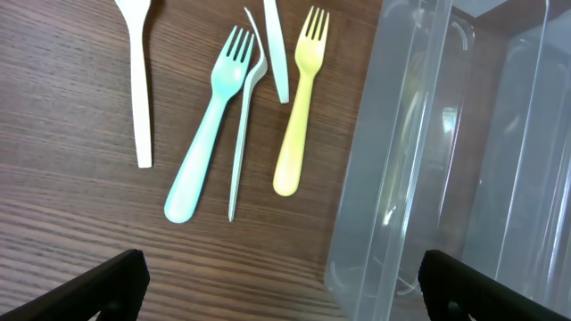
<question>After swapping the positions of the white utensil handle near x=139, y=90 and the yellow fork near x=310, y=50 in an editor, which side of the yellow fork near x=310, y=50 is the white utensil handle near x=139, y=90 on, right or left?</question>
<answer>right</answer>
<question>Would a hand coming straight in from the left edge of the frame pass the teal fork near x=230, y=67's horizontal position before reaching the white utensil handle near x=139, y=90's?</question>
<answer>no</answer>
